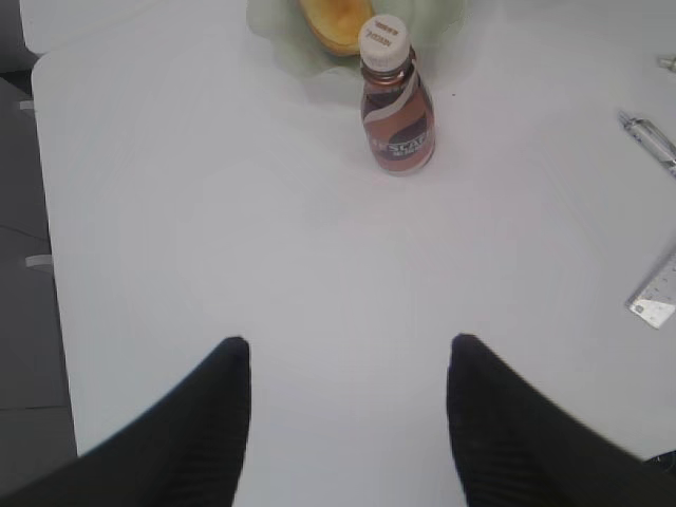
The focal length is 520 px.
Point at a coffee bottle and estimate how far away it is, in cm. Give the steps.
Location: (397, 111)
Edges: (362, 103), (423, 85)
Size in pixels = √((423 - 362)² + (103 - 85)²) = 64 px
Real size ≈ 4.5 cm
Distance from the camera = focal length · real size / size in pixels = 520 · 4.5 / 64 = 36.6 cm
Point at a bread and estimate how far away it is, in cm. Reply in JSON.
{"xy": [334, 20], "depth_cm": 46.4}
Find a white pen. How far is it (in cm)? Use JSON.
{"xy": [649, 136], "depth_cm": 43.1}
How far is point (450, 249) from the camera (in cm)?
44.7
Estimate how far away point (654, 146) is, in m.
0.430
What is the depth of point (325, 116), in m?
0.506
